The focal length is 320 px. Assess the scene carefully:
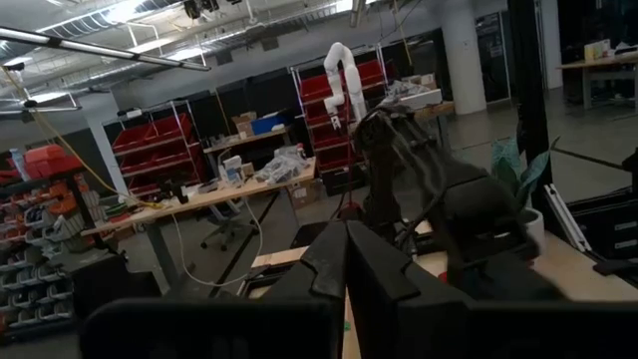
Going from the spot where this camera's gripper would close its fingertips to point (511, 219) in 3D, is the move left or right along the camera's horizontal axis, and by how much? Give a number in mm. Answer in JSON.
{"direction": "right", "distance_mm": 178}

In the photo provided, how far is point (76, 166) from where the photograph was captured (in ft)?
7.961

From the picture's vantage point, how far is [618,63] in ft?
13.608

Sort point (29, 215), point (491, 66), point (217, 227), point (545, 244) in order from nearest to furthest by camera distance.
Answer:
1. point (545, 244)
2. point (29, 215)
3. point (217, 227)
4. point (491, 66)

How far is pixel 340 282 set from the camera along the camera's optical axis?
2.56 inches

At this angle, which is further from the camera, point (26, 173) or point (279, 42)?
point (279, 42)

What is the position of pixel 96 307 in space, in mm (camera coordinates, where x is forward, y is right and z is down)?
(2001, -1409, 785)

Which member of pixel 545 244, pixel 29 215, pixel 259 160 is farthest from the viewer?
pixel 259 160

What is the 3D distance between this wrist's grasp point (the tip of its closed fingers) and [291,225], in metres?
3.346

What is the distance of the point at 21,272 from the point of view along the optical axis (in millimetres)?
2426

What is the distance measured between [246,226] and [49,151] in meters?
1.842

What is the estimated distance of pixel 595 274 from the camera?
1.851 feet

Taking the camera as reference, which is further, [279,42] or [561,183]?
[279,42]

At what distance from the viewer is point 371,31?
4685 mm

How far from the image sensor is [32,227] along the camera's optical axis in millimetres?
2289

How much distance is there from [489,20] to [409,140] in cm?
541.6

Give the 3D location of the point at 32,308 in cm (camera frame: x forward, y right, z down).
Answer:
(247.2, -223.1, 97.6)

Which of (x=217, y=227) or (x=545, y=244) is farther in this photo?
(x=217, y=227)

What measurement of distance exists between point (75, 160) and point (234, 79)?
279.9 centimetres

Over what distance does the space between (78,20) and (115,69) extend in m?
1.133

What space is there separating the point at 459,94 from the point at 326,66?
3278 millimetres

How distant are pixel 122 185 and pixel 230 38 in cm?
262.3

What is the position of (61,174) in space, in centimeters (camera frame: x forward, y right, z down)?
(234.1, -190.4, -6.1)

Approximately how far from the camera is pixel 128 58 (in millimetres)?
3900

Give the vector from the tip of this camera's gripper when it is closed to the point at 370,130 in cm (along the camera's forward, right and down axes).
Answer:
(39.6, 6.7, -10.1)

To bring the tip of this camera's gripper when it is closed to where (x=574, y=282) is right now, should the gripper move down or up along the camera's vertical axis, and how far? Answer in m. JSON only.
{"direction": "down", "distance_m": 0.157}

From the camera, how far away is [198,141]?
462.2 cm
